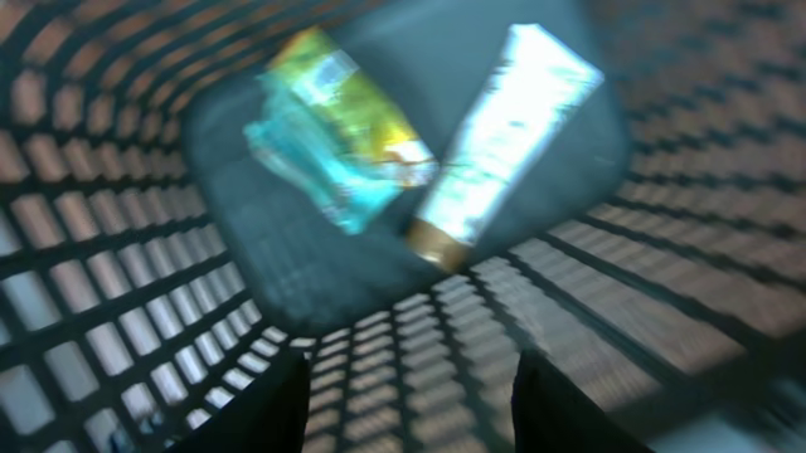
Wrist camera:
Measured against the claw, the yellow-and-teal pouch at x=335, y=126 lies left.
Measured against the claw, the white tube at x=505, y=126 lies right.
